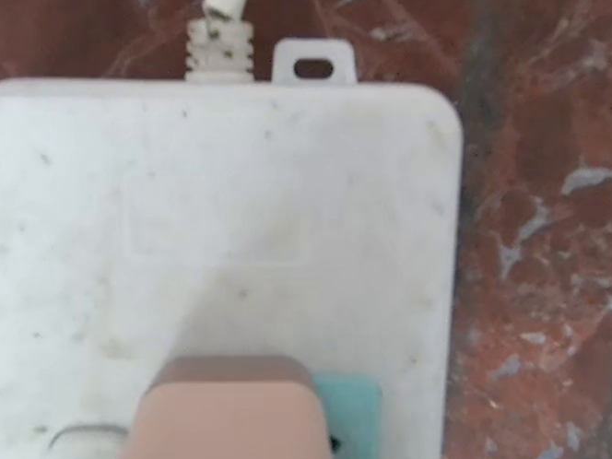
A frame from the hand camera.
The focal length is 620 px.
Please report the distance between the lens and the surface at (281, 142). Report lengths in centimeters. About 9.7 cm from the camera.
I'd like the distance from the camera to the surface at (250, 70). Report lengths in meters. Looks like 0.120 m.
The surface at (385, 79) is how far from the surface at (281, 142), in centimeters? About 3.9 cm apart.
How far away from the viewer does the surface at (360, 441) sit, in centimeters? Close to 10.6 cm.
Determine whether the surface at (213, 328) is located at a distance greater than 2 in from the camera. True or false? true
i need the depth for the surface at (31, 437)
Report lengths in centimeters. It's 10.1 cm away.
